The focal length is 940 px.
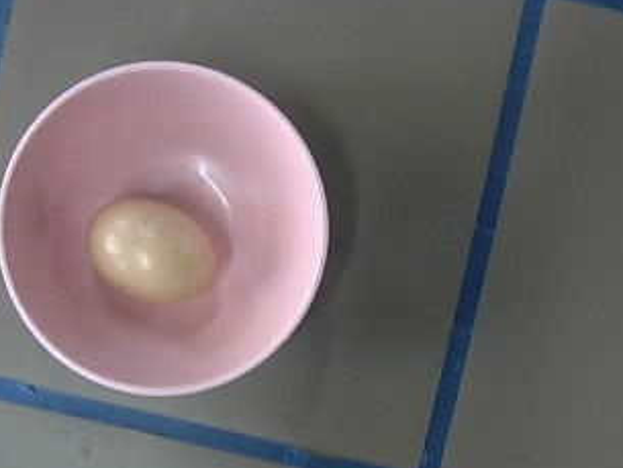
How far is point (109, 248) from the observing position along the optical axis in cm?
40.9

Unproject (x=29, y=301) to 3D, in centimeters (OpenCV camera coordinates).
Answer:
(-11.7, 2.8, 38.8)

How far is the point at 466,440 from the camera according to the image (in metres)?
0.443

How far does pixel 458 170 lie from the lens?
44.3cm

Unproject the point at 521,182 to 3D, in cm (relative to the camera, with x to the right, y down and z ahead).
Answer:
(9.8, -2.4, 44.3)

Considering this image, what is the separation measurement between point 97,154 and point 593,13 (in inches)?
9.33

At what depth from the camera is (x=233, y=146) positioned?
417 millimetres

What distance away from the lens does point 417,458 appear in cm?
44.2

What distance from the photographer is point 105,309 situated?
42.2 cm

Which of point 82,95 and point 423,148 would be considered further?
point 423,148

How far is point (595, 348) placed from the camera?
445 mm

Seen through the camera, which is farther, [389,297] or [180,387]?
[389,297]

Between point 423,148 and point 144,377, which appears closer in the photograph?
point 144,377

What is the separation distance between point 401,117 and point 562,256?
3.91 inches

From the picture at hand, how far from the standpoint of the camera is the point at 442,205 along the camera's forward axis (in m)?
0.442

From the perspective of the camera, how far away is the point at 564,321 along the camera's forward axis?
44.4 centimetres

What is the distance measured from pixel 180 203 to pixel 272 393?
9.8cm

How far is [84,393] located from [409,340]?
154 millimetres

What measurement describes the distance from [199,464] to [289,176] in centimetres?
14.4

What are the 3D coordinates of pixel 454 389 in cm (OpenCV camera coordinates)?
(6.7, 7.3, 44.3)
